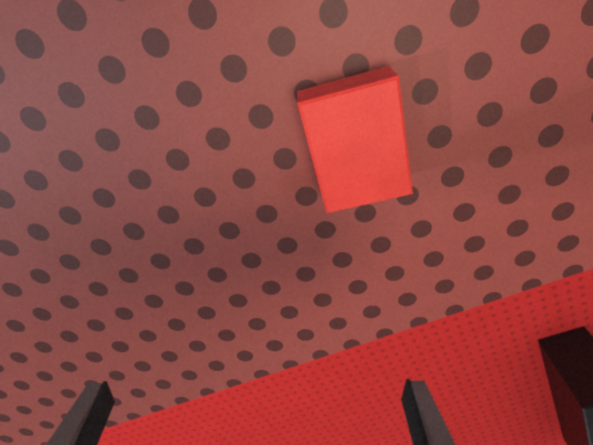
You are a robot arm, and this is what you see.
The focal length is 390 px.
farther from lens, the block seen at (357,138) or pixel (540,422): Pixel (540,422)
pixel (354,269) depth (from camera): 228 millimeters
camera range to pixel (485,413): 1457 millimeters
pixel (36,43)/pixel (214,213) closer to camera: Pixel (36,43)
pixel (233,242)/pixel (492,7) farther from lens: Pixel (233,242)
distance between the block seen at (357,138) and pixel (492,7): 73 millimeters
